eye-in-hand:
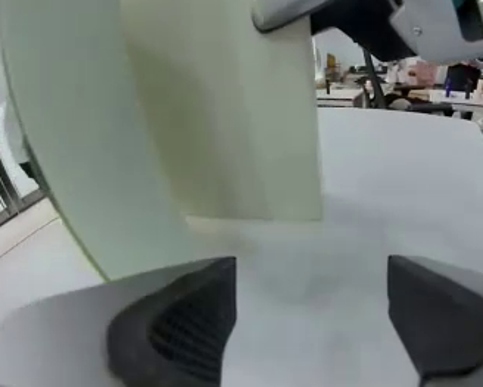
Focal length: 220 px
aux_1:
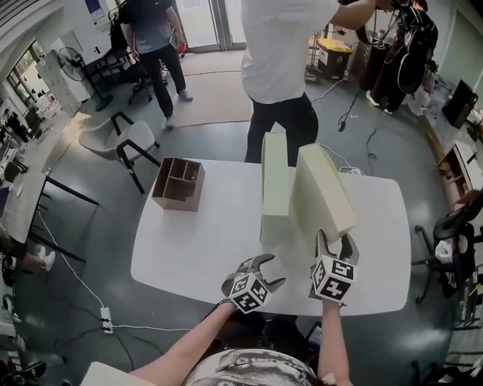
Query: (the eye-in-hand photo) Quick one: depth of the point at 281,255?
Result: 22.6 cm.
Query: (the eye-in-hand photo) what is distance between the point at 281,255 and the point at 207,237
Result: 9.9 cm.
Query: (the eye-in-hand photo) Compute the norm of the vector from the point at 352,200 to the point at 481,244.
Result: 15.8 cm.
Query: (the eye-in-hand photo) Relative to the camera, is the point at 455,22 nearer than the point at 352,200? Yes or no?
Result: Yes.
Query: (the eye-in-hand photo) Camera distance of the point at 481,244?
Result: 14.1 cm.
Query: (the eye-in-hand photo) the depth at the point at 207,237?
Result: 28.1 cm.
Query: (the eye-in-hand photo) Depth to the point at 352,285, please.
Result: 17.3 cm.
